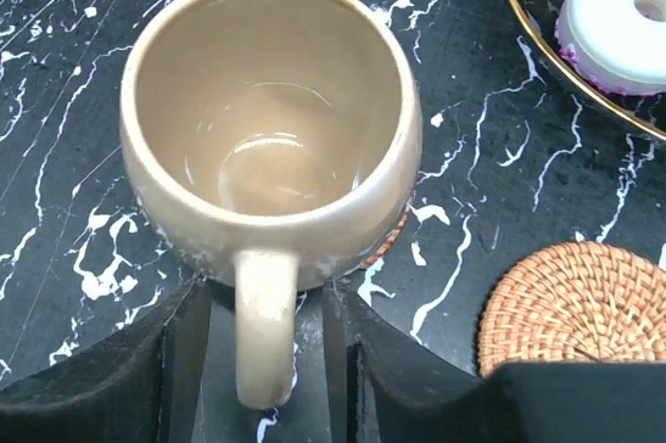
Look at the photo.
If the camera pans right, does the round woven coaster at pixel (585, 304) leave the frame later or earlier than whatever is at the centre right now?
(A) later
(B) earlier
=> A
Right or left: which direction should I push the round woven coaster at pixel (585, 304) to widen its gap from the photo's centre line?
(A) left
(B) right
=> B
